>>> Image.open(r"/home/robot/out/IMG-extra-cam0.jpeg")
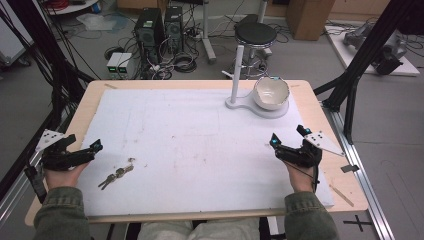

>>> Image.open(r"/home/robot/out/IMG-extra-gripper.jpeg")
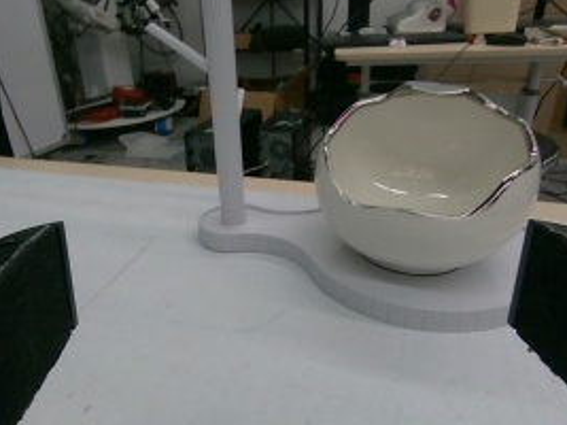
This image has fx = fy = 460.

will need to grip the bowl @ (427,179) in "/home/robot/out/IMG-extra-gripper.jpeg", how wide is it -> 124 millimeters
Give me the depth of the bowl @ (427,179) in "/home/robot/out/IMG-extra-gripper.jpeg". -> 317 millimeters
